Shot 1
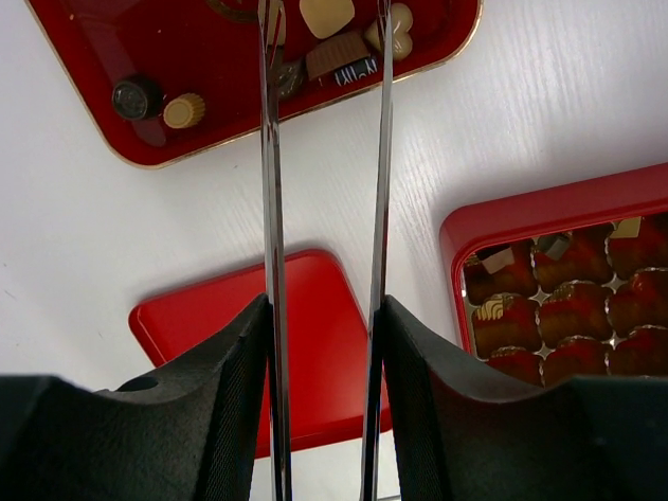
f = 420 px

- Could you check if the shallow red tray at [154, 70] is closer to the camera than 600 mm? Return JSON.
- {"answer": true}
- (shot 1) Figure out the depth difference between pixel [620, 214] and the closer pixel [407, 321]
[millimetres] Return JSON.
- {"answer_mm": 109}
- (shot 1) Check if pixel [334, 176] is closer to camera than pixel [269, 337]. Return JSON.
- {"answer": false}
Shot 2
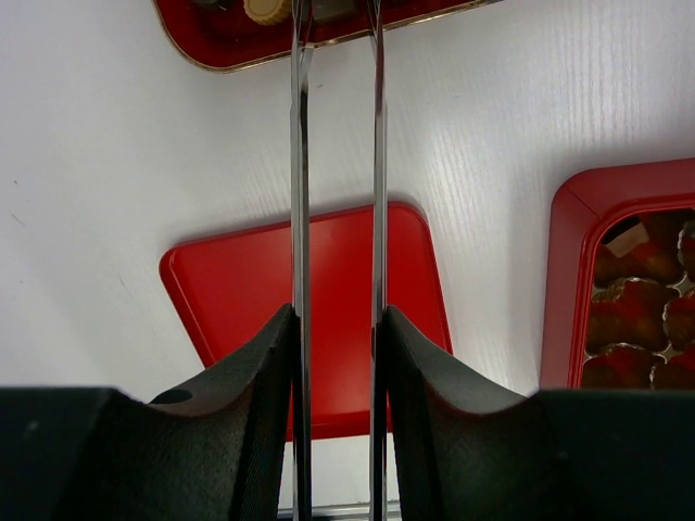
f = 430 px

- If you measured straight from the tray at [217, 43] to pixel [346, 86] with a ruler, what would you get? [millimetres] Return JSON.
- {"answer_mm": 72}
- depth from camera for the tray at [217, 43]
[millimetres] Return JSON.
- {"answer_mm": 225}
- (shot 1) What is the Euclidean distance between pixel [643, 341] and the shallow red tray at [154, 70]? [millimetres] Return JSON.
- {"answer_mm": 382}
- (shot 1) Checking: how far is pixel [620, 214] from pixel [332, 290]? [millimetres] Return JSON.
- {"answer_mm": 188}
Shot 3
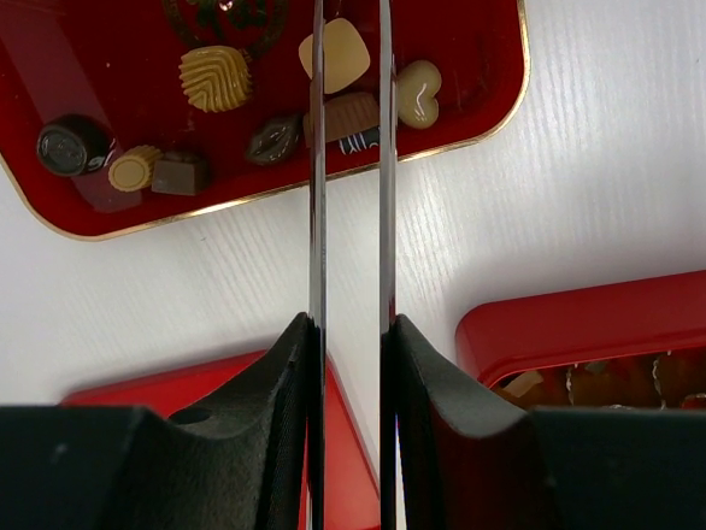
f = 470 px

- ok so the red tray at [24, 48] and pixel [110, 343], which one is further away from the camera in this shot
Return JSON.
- {"answer": "pixel [110, 343]"}
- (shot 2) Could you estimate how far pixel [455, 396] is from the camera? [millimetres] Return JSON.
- {"answer_mm": 73}
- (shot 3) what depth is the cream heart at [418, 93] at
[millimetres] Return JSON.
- {"answer_mm": 207}
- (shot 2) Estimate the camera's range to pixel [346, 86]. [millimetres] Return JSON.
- {"answer_mm": 232}
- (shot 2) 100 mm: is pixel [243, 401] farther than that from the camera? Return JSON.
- {"answer": false}
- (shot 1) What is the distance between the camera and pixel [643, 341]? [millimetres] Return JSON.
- {"answer_mm": 295}
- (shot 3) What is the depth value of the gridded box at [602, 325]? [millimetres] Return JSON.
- {"answer_mm": 222}
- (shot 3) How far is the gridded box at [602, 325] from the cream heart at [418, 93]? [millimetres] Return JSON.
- {"answer_mm": 139}
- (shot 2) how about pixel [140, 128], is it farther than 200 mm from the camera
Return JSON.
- {"answer": true}
